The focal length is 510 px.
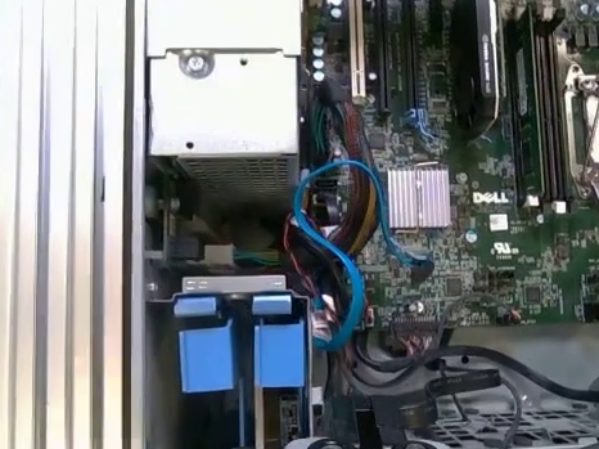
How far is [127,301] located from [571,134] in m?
0.33

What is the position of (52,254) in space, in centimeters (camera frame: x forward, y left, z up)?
(37.6, 18.0, -2.2)

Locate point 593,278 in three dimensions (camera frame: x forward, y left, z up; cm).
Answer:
(35.1, -21.0, -3.8)

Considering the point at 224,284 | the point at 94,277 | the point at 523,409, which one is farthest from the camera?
the point at 94,277

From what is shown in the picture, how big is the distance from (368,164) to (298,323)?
0.11 meters

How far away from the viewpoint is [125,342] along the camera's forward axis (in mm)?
203

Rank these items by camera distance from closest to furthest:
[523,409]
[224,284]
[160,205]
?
[224,284] < [160,205] < [523,409]

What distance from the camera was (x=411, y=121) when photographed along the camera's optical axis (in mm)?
362

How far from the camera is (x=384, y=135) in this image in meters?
0.37

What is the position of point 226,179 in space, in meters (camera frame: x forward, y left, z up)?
(0.258, 0.036, 0.022)

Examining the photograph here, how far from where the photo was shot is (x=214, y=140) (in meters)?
0.22

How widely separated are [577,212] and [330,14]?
9.03 inches

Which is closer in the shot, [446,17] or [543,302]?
[543,302]

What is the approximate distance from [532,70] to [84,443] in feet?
1.35

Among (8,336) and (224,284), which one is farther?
(8,336)

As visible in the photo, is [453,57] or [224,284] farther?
[453,57]

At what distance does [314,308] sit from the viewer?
0.950 ft

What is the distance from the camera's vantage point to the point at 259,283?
21.8cm

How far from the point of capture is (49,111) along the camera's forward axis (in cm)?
39.2

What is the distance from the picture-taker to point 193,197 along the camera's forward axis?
10.04 inches

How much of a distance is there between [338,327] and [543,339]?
7.18 inches

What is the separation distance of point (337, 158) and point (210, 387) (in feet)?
0.65

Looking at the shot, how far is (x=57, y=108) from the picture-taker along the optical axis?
39.3 cm
